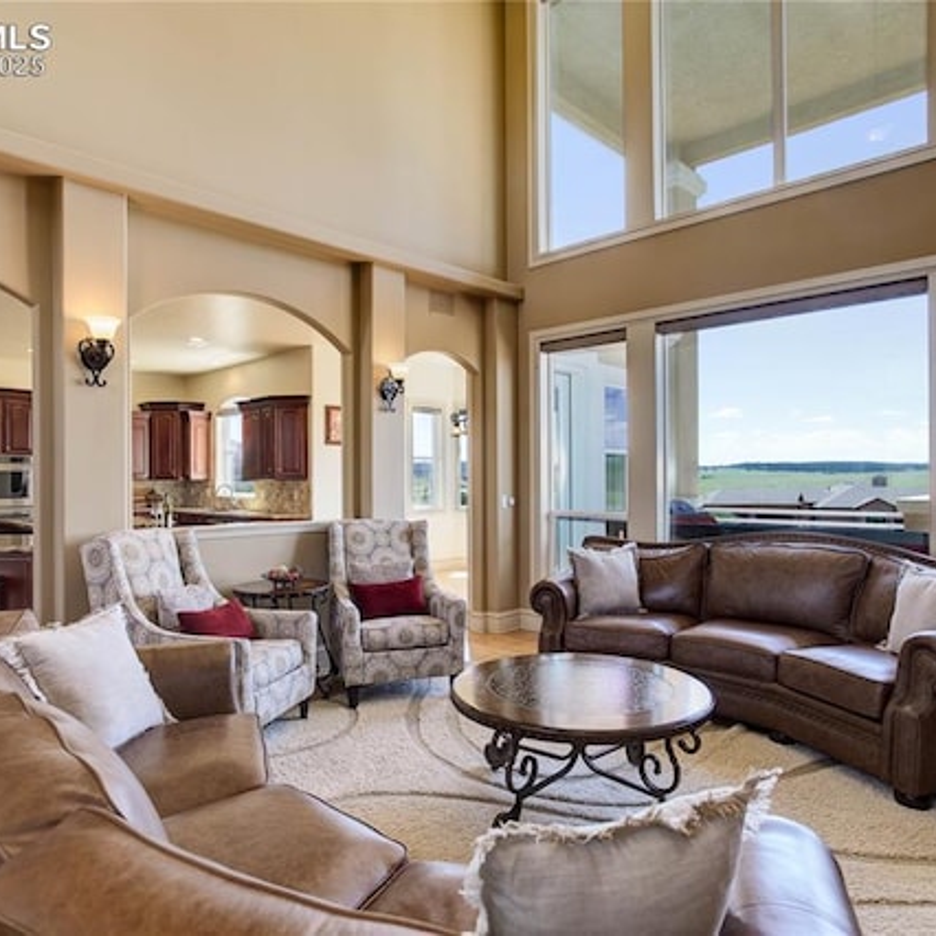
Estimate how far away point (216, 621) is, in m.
3.59
